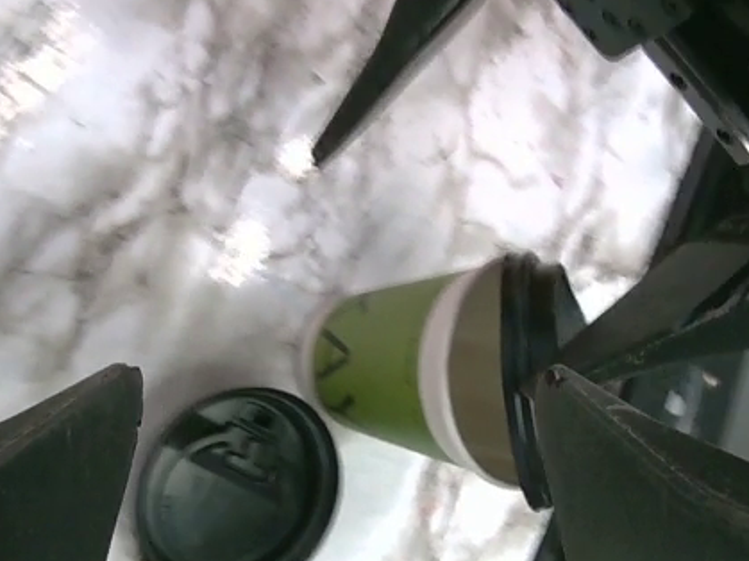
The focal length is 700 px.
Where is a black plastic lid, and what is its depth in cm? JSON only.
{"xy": [240, 476], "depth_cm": 30.4}
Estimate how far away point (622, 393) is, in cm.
48.4
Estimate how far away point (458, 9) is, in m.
0.156
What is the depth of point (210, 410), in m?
0.299
